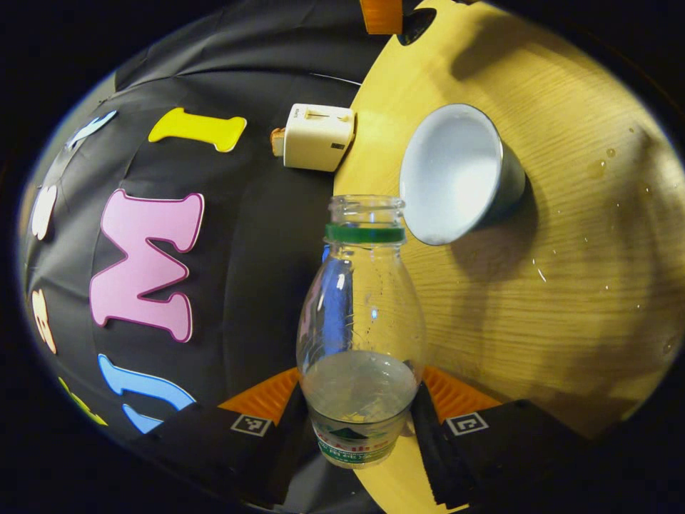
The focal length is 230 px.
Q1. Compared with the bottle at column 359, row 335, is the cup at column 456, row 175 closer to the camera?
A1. No

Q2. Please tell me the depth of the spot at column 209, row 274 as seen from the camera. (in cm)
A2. About 43.8 centimeters

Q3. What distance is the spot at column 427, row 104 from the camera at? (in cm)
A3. About 19.3 centimeters

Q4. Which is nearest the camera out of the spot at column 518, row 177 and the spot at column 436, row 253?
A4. The spot at column 518, row 177

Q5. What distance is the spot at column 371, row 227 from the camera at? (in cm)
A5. About 8.3 centimeters

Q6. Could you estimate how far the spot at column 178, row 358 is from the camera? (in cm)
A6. About 35.5 centimeters

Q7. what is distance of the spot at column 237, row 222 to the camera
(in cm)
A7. About 49.5 centimeters

